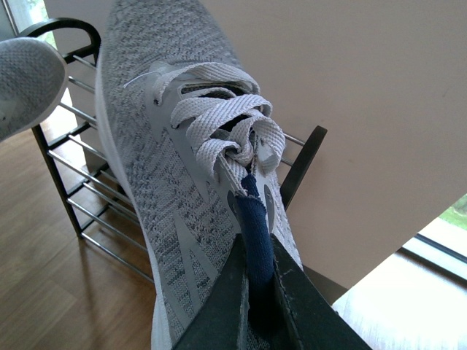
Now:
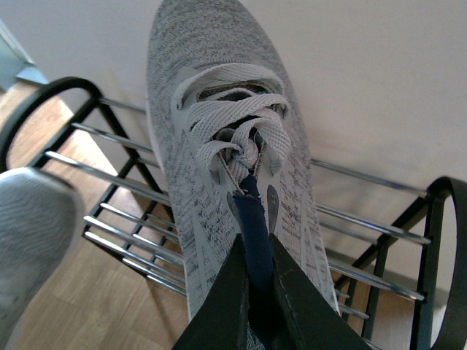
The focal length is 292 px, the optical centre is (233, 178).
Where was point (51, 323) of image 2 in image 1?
out of view
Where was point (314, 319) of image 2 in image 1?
on the gripper
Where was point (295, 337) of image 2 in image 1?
on the gripper
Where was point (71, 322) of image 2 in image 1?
out of view
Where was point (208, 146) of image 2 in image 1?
moved
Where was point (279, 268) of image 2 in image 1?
on the gripper
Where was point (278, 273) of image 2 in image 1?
on the gripper
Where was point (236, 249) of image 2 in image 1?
on the gripper
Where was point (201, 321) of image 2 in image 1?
on the gripper
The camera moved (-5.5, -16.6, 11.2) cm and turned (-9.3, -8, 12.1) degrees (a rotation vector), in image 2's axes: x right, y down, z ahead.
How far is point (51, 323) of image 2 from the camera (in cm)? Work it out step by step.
Same point in image 1: out of view, so can't triangulate
Estimated depth ≈ 75.1 cm
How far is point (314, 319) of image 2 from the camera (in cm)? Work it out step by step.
Same point in image 1: it moves with the camera, so can't triangulate
Estimated depth ≈ 6.1 cm
